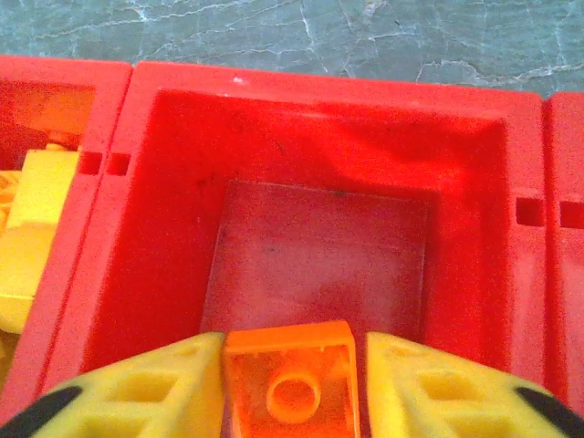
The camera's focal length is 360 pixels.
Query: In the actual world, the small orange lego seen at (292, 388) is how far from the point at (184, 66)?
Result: ~3.8 inches
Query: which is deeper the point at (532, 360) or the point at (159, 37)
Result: the point at (159, 37)
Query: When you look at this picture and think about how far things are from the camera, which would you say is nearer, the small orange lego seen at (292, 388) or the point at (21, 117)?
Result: the small orange lego seen at (292, 388)
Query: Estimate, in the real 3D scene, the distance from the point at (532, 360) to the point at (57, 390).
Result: ~3.8 inches
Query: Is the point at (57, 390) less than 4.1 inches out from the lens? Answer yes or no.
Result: yes
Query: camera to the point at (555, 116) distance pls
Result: ~3.6 inches
